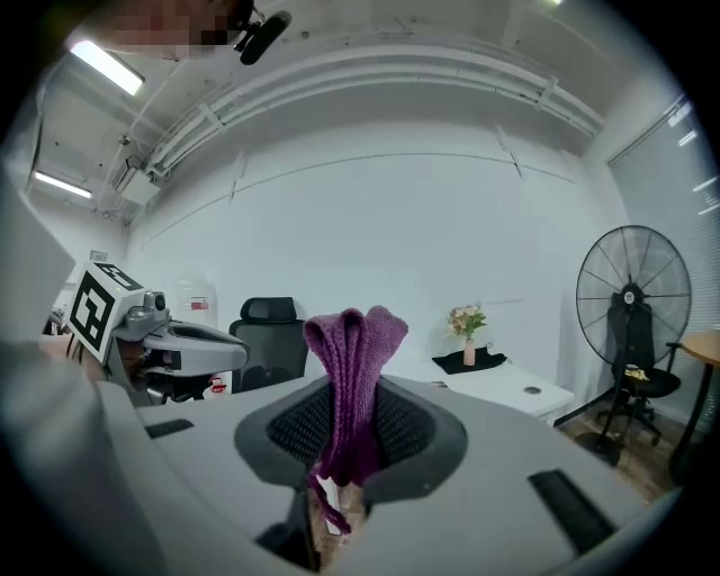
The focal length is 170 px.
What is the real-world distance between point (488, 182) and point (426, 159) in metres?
0.493

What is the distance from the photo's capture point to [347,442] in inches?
3.19

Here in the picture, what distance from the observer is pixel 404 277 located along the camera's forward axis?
0.985 meters

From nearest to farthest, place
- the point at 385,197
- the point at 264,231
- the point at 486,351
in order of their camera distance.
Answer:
the point at 486,351, the point at 385,197, the point at 264,231

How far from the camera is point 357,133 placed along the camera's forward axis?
1.141 metres

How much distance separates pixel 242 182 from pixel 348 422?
1.933m

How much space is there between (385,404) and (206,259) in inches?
74.38

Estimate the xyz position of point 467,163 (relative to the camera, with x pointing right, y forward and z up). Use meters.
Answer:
(0.828, 0.984, 0.957)

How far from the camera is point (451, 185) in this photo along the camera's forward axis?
990 mm

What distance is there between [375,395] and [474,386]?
0.702m

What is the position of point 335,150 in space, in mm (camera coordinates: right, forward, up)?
(-182, 1147, 1132)

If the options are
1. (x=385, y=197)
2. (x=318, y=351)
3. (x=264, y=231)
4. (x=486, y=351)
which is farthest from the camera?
(x=264, y=231)

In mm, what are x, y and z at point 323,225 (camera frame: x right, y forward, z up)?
(-235, 1096, 433)

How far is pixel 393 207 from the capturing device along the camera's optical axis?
3.398 ft

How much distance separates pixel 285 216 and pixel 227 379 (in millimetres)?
1259

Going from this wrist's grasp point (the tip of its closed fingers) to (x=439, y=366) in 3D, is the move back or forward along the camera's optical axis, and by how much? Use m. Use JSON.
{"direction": "forward", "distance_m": 0.682}

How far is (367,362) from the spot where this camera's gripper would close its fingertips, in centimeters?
2.4

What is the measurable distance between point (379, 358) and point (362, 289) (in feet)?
3.032

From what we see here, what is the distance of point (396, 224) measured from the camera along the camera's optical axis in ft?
3.353

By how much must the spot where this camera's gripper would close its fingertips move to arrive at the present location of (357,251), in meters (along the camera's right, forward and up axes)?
(0.000, 0.938, 0.292)

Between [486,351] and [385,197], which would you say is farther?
[385,197]

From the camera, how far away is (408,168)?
104.6 cm

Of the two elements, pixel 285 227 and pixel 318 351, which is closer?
pixel 318 351

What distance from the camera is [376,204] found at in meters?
1.055

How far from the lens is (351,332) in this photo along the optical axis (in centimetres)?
9.5

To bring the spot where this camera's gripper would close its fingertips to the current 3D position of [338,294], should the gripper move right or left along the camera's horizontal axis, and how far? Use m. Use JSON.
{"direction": "left", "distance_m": 0.117}

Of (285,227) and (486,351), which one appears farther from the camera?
(285,227)
